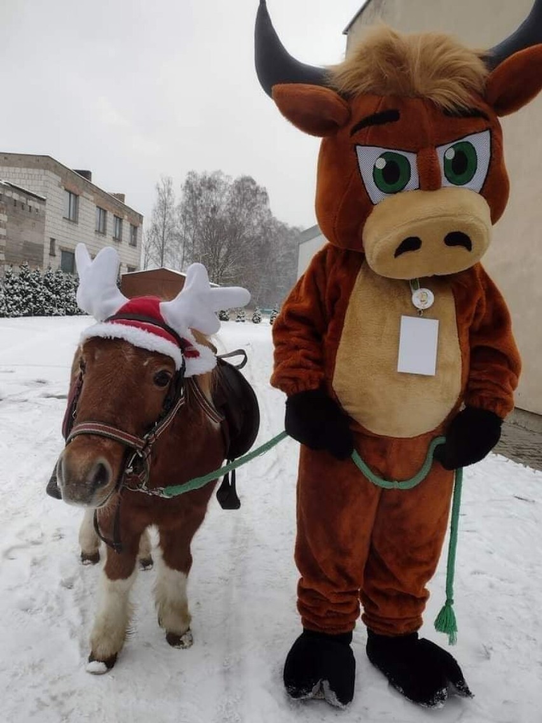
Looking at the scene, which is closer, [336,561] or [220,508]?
[336,561]

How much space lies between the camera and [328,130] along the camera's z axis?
160 cm

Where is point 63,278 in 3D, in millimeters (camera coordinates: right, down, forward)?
(-8693, -3474, 19031)

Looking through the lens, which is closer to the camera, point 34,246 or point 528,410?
point 528,410

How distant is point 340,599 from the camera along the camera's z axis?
185 centimetres

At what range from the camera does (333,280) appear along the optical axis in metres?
1.76

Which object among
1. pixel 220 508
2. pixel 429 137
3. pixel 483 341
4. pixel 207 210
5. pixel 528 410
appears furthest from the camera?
pixel 207 210

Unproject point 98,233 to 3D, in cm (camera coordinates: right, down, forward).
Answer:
(-1077, -795, 2834)

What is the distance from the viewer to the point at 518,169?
6.56m

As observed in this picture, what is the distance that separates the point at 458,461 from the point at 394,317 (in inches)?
22.5

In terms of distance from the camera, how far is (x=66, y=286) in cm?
1889

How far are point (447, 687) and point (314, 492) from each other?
2.98ft

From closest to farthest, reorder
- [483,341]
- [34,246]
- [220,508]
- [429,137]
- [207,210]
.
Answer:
[429,137]
[483,341]
[220,508]
[34,246]
[207,210]

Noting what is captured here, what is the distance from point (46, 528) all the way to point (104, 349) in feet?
6.59

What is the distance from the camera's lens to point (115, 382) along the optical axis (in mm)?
1469

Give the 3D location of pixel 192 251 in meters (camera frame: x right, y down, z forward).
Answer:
(-6.35, -8.88, 36.78)

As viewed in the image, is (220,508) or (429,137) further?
(220,508)

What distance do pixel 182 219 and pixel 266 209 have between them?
721 cm

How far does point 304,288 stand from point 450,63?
35.8 inches

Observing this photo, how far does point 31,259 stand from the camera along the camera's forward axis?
21.9 meters

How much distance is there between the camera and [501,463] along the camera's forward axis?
15.9 feet

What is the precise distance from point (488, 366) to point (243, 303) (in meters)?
1.02

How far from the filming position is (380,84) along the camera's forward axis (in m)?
1.56
